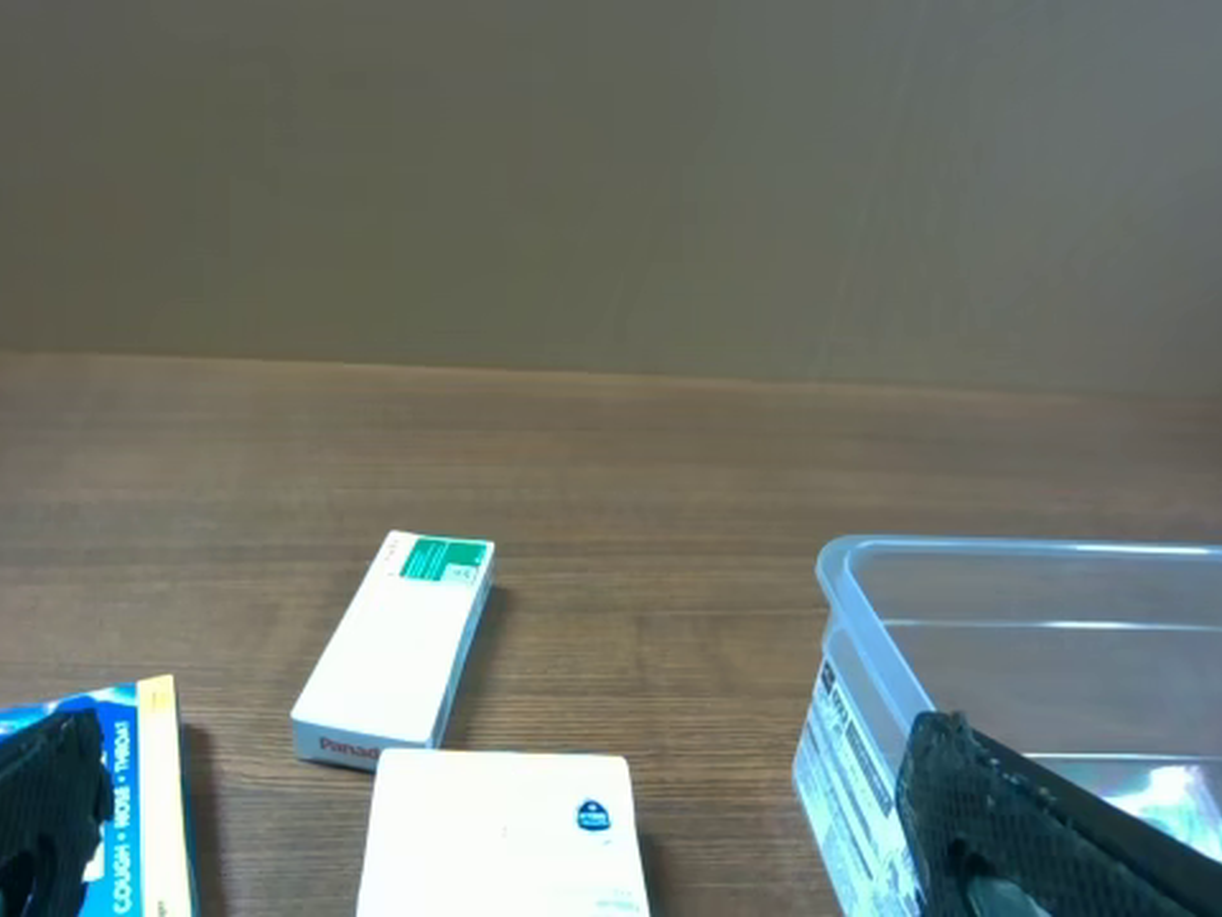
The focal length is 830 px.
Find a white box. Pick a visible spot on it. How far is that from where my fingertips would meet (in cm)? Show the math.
Where the fingertips would meet: pixel (499, 753), depth ≈ 9.5 cm
White box: pixel (380, 691), depth ≈ 30.0 cm
Ahead = object depth − fingertip depth = 30.0 − 9.5 = 20.5 cm
Right of the fingertips ≈ -4.5 cm
Down from the fingertips ≈ 5.0 cm
Straight-line distance = √(ahead² + right² + down²) = √(20.5² + (-4.5)² + 5.0²) = 21.6 cm
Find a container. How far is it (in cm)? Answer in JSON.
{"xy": [1121, 653], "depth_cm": 29.7}
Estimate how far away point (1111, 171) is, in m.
0.558
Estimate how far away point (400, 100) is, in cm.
52.8
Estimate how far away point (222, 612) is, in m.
0.370
